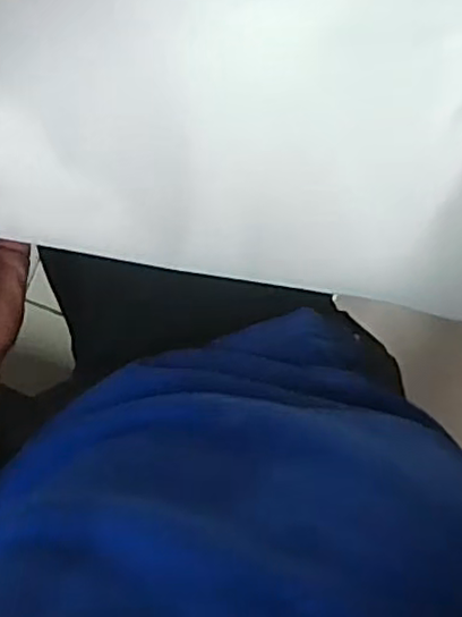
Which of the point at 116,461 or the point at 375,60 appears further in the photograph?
the point at 375,60

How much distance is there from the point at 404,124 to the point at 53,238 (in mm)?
237

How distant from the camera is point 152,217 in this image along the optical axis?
45.8 cm

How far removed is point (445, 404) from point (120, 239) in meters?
0.528

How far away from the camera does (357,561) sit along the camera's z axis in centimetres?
23.1

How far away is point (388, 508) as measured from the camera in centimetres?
25.3

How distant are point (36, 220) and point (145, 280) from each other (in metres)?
0.108

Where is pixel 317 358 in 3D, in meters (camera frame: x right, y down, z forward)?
(0.054, 0.028, 0.458)

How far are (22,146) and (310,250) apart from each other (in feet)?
0.647

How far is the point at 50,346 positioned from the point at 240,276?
0.793 feet

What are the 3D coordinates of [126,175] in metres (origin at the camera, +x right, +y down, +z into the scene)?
(-0.068, -0.087, 0.448)

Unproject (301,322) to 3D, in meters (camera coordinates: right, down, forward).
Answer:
(0.047, 0.006, 0.485)

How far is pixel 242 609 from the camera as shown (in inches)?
8.94

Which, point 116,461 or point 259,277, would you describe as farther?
point 259,277

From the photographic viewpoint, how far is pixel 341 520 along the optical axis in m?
0.250

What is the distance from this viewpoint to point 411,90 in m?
0.439

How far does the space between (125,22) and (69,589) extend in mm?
318

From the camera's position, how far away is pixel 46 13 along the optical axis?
406mm

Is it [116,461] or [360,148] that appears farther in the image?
[360,148]

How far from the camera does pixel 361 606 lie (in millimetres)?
215

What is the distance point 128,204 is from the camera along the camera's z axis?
0.452m
